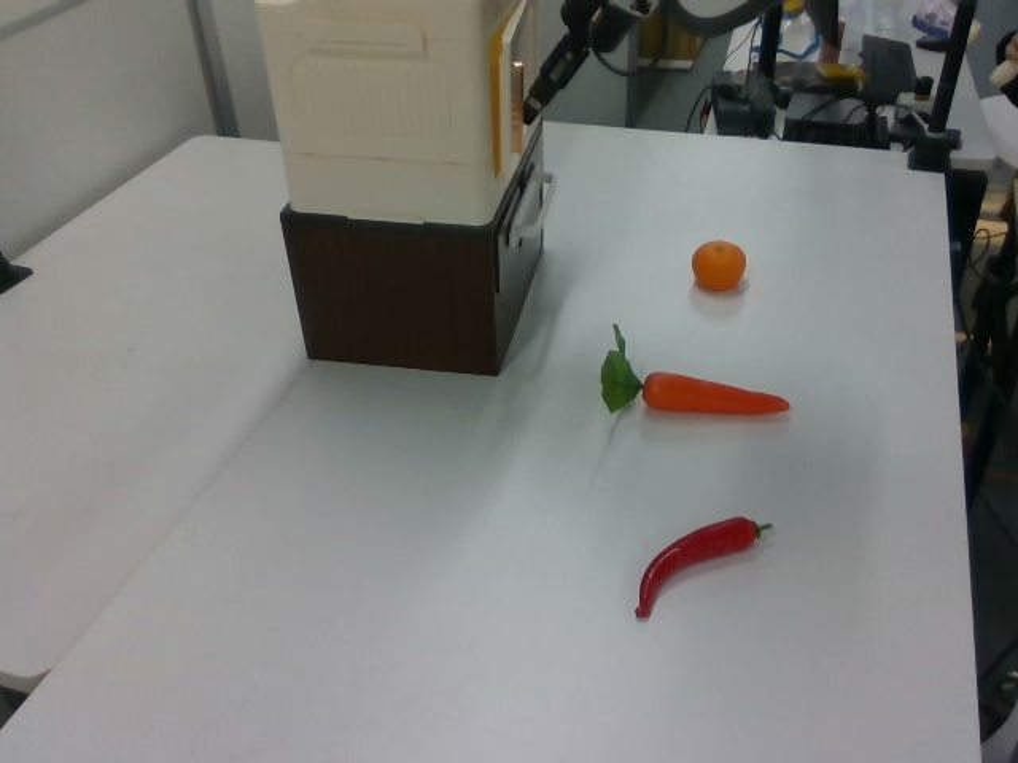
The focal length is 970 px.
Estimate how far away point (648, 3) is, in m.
0.998
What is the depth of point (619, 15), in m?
1.014
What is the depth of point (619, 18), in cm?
101.0
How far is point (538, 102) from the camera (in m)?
1.111
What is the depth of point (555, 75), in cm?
103.9
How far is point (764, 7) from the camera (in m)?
0.865
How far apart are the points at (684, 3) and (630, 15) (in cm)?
16.5
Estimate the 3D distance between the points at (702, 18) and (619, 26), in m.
0.159
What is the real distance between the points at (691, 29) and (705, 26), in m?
0.018
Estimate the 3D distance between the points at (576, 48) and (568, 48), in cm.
0.9
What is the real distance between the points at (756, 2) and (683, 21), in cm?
7.0
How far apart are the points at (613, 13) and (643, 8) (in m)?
0.033
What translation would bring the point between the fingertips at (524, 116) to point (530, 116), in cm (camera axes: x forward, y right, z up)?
-1.6, 0.7, -0.4
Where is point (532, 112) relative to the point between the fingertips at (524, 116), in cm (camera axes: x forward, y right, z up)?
-2.0, 0.9, 0.0
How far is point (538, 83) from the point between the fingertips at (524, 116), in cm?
8.1
